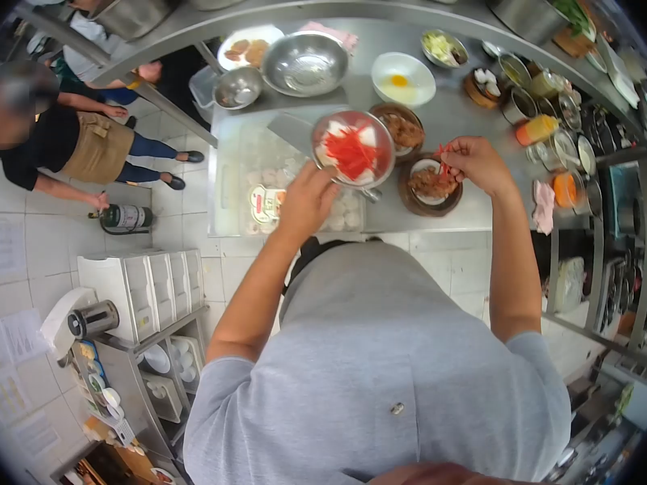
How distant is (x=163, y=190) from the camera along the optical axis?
155.9cm

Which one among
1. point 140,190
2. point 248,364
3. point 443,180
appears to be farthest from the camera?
point 140,190

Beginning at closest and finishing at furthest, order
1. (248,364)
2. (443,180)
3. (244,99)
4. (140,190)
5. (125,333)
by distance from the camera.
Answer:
(248,364)
(443,180)
(244,99)
(125,333)
(140,190)

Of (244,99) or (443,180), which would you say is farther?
(244,99)

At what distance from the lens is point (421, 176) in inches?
21.49

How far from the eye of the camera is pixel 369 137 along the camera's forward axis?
0.451m

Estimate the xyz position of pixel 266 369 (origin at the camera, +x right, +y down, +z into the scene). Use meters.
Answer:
(-0.060, 0.137, 0.236)

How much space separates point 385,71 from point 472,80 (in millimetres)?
302

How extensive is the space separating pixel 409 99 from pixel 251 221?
0.581 m

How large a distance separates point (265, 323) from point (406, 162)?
1.662ft

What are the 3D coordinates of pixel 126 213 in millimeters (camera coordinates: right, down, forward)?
(-1171, -168, 1126)

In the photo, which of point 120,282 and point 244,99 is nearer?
point 244,99

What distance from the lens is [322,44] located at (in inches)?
20.63

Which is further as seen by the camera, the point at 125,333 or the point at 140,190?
the point at 140,190

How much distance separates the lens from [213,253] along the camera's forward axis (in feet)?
5.014

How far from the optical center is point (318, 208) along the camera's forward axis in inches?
16.13

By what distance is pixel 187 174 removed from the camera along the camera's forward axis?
152.6 cm

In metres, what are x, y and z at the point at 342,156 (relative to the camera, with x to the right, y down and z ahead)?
(0.038, -0.164, 0.455)

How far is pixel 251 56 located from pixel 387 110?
51.0 cm

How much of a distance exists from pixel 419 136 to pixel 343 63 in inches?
11.60

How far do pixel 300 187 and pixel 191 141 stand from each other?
151.4 cm

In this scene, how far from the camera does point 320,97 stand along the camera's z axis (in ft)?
2.064

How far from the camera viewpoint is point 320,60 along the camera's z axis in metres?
0.611
